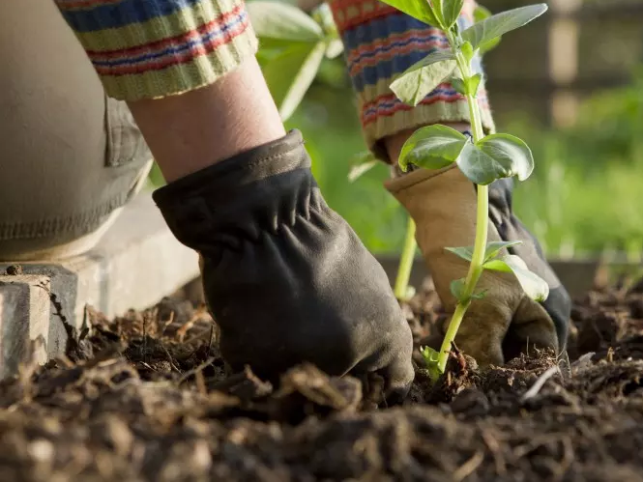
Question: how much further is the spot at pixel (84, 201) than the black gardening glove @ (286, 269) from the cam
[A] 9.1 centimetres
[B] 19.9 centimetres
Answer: [B] 19.9 centimetres

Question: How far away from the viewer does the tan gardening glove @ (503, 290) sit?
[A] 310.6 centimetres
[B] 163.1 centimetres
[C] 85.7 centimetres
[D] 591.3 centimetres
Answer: [C] 85.7 centimetres

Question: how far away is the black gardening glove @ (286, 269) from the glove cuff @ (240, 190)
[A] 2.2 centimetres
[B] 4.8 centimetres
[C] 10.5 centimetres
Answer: [B] 4.8 centimetres

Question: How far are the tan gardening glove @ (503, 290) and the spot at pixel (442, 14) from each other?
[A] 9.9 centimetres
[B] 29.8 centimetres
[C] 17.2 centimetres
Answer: [C] 17.2 centimetres

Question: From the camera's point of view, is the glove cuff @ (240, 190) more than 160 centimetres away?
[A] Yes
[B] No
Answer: [B] No

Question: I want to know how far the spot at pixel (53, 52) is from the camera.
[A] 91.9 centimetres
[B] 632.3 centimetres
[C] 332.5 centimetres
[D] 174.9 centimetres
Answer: [A] 91.9 centimetres

